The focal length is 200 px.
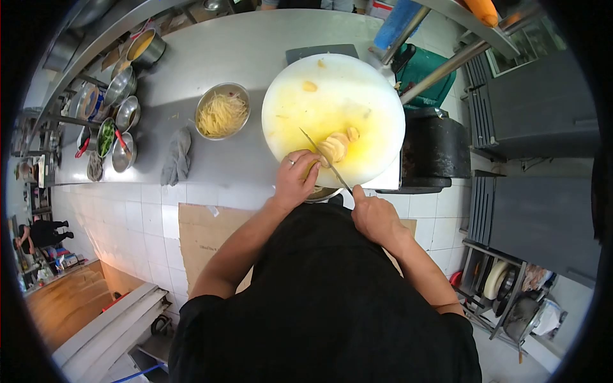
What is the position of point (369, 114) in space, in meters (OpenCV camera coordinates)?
(0.154, -0.205, 0.444)

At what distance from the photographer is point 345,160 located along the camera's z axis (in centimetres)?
45.1

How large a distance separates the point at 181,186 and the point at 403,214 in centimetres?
175.0

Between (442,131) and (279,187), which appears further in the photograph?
(442,131)

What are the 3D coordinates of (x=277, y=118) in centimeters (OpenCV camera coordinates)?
(-7.2, -18.6, 44.5)

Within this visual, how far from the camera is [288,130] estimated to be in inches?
17.67

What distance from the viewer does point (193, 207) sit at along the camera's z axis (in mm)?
1356

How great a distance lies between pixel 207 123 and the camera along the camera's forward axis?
47.5cm

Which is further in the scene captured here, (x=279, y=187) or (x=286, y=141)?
(x=286, y=141)

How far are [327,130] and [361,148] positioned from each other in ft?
0.299

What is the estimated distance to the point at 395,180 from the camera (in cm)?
56.7

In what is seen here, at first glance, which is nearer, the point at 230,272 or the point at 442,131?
the point at 230,272

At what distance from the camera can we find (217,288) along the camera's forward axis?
0.312m

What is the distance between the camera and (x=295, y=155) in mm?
405

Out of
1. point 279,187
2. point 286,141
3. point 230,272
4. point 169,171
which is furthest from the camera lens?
point 169,171

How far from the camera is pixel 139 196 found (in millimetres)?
1238

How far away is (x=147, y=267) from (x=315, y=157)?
1913 millimetres

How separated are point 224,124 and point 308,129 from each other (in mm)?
237

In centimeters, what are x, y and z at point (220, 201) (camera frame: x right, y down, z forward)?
(-63.6, 3.6, 134.4)

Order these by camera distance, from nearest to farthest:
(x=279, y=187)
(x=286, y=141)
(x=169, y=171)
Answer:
(x=279, y=187)
(x=286, y=141)
(x=169, y=171)

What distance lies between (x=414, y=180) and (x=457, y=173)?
169 millimetres

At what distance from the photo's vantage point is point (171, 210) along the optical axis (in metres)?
1.327

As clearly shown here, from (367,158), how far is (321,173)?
0.118 m
